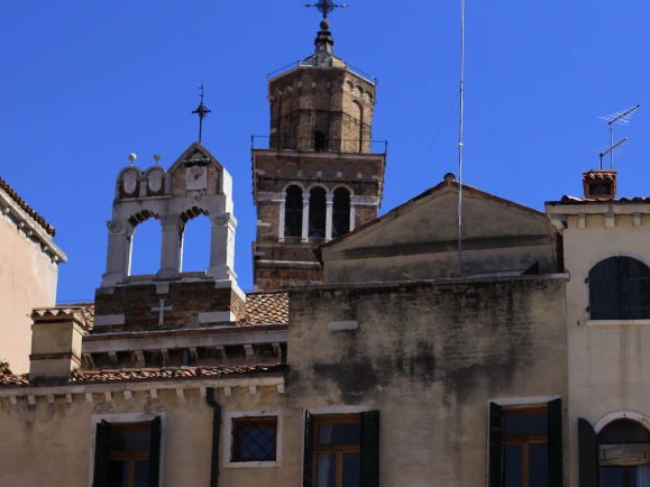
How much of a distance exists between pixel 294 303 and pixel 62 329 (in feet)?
12.5

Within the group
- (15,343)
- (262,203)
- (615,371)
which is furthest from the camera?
(262,203)

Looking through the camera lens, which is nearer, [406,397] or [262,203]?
[406,397]

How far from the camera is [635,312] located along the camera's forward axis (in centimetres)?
2653

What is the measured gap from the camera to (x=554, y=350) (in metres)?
26.7

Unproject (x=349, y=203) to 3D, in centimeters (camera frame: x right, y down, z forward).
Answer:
(80, -129, 6160)

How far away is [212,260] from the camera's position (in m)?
35.8

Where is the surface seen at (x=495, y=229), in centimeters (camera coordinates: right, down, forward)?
(260, -21, 2904)

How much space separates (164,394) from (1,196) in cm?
502

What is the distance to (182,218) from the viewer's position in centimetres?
3582

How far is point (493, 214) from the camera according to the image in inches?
1147

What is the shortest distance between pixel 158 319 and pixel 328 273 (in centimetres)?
686

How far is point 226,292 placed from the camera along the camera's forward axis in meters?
35.5

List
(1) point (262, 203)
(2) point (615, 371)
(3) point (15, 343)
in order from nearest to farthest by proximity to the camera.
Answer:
(2) point (615, 371) < (3) point (15, 343) < (1) point (262, 203)

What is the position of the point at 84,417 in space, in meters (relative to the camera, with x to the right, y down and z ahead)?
(-3.54, 2.57, 28.12)

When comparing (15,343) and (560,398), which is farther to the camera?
(15,343)

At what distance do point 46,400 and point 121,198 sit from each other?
8488 millimetres

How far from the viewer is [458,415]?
2676 cm

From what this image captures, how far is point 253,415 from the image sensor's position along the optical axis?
27566mm

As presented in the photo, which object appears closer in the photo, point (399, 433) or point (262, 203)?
point (399, 433)

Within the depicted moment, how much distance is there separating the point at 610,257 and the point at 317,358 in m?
4.46

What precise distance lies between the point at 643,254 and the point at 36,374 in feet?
30.4

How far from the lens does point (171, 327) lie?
35403 mm
